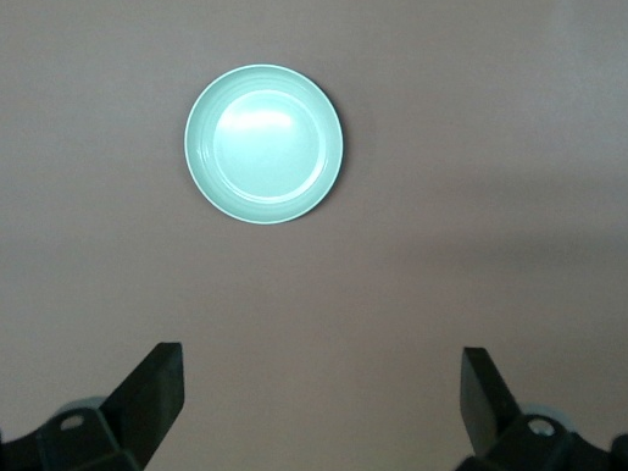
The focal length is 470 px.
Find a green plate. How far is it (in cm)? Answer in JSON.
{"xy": [264, 140], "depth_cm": 61.4}
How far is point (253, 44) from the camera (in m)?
0.604
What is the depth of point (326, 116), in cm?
59.8
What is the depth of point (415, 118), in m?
0.613
